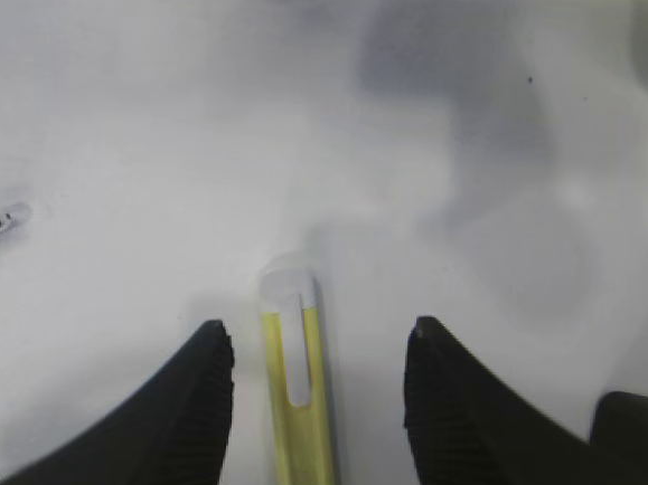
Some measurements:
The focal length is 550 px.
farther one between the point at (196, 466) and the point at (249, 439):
The point at (249, 439)
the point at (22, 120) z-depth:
14.6 cm
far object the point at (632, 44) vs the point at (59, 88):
The point at (632, 44)
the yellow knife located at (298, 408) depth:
15.1 cm
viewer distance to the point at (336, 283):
15.9 cm
